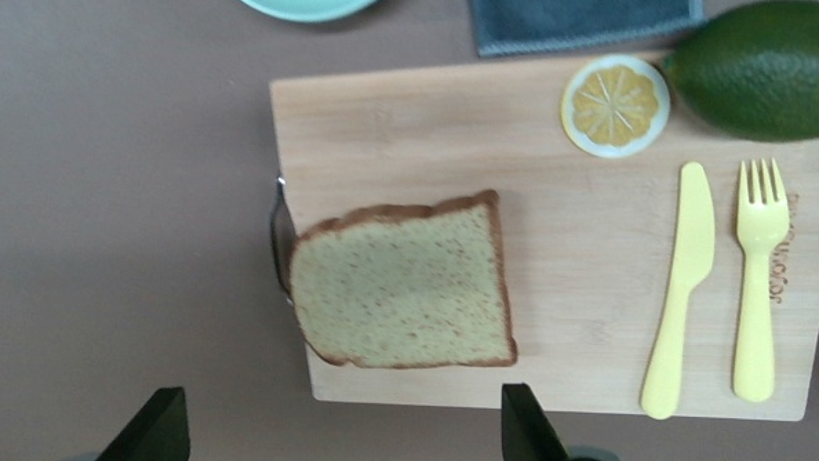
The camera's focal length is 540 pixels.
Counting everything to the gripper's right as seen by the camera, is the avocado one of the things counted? yes
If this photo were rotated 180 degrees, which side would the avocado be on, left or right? left
